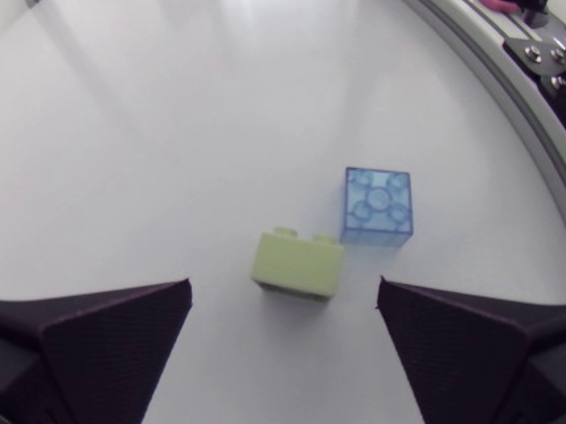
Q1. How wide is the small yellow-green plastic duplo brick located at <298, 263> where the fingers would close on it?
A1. 0.020 meters

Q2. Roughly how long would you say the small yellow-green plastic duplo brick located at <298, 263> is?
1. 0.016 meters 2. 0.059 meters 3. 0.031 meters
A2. 3. 0.031 meters

